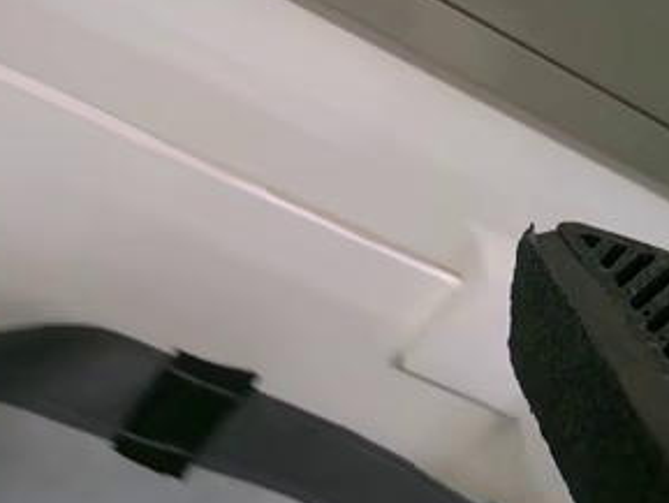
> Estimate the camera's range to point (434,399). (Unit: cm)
I'd say 45 centimeters.
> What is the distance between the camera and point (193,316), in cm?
Point (193,316) sits about 40 centimeters away.
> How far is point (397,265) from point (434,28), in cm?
Straight line: 15 centimeters.
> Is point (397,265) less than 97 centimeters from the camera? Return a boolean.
true
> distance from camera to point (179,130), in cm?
Around 51 centimeters.
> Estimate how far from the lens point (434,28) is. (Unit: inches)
It's roughly 19 inches from the lens.
